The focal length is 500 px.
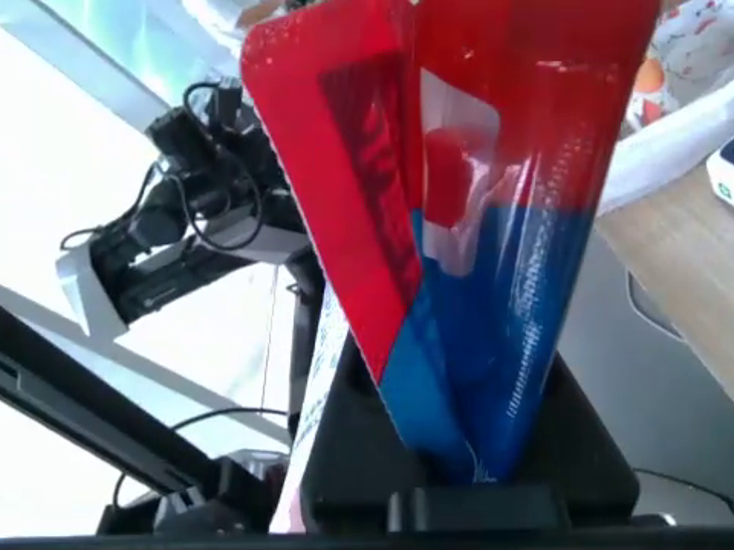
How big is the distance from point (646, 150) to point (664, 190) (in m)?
0.06

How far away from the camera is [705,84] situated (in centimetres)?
61.0

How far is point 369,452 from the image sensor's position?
7.5 centimetres

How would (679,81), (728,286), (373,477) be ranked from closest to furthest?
1. (373,477)
2. (728,286)
3. (679,81)

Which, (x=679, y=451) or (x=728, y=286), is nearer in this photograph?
(x=728, y=286)

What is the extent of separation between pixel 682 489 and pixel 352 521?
1.18m

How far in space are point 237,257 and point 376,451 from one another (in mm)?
554

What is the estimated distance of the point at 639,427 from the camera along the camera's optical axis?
3.653ft

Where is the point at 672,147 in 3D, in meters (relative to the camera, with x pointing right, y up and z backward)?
(0.346, 0.145, -0.549)

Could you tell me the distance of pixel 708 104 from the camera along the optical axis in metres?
0.53

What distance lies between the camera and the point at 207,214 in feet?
1.85

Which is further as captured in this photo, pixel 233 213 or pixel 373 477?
pixel 233 213

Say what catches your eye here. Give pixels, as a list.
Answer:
- pouch (465,229)

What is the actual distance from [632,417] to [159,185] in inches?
43.82

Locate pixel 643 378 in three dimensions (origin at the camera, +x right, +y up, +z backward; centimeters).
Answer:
(66.8, -25.0, -117.7)

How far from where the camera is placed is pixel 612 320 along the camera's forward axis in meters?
1.34

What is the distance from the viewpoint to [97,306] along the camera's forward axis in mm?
623

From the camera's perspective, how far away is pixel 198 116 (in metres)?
0.52
